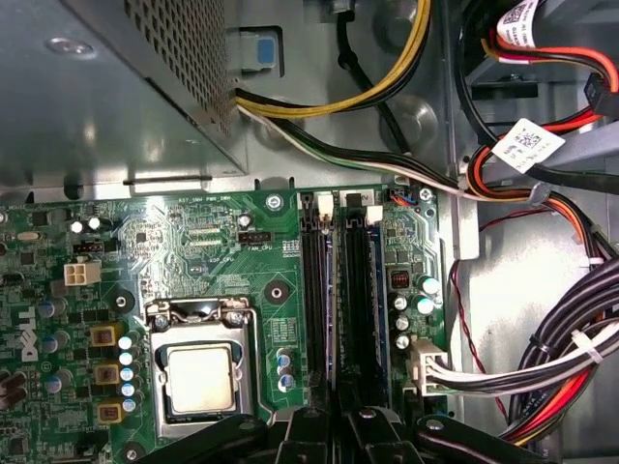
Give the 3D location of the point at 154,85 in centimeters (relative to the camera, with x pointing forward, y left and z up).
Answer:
(7.4, 3.0, 3.0)

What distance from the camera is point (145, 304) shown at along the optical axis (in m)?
0.184

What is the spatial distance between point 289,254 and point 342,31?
0.380 ft

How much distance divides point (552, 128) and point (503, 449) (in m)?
0.105

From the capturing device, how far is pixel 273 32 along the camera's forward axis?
19.5cm

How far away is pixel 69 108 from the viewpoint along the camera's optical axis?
82 mm

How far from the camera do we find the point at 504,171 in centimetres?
14.7

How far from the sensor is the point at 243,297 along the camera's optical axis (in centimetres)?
18.3

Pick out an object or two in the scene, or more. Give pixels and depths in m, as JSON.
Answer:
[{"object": "CPU socket", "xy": [197, 372], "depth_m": 0.180}, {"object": "motherboard", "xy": [193, 242], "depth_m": 0.185}]

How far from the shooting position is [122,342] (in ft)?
0.585

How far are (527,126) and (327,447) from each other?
0.325ft

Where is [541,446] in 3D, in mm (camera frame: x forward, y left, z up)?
(137, -84, -75)

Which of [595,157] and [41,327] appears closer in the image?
[595,157]

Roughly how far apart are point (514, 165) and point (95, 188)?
18.8cm

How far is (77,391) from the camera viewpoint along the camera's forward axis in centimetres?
18.5

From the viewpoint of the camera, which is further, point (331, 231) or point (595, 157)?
point (331, 231)

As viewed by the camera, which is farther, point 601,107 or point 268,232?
point 268,232

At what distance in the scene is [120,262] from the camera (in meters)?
0.185
